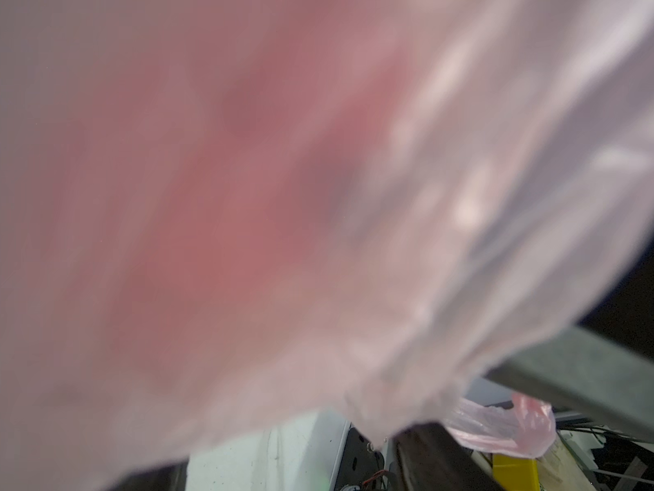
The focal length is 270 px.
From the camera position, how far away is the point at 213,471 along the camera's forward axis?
0.898 feet

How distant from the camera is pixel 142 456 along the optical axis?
0.061 metres

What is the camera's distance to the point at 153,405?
0.464 feet

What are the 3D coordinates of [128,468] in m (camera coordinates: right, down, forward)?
(-0.045, 0.047, 0.058)

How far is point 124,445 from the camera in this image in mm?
143

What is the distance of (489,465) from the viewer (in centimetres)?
65.6

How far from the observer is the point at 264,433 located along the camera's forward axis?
328 millimetres

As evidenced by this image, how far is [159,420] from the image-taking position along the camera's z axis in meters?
0.141

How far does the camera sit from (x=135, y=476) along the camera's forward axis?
58mm

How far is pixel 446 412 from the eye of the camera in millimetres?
88

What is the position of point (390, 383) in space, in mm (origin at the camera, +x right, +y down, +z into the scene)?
(22, 45, 102)

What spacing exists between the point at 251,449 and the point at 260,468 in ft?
0.067

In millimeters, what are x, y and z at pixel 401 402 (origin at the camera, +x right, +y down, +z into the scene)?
(24, 50, 98)
